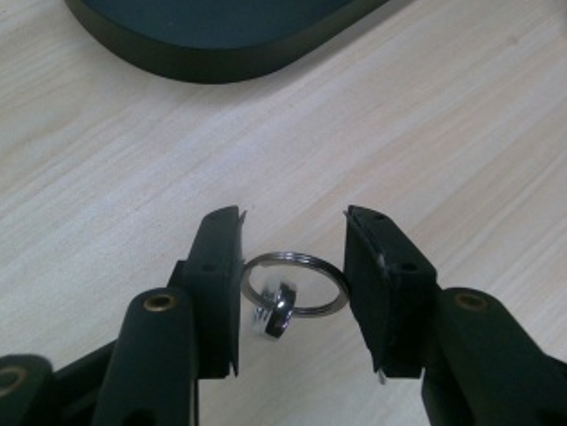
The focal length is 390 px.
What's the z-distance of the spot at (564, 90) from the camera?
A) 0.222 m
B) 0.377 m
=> A) 0.222 m
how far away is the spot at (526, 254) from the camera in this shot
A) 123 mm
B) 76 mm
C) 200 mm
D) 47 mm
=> C) 200 mm
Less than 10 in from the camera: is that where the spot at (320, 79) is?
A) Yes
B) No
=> A) Yes
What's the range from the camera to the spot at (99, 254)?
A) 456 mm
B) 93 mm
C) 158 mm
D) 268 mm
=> C) 158 mm
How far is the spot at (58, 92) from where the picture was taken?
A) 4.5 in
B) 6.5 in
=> B) 6.5 in
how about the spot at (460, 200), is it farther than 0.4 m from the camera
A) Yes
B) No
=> B) No
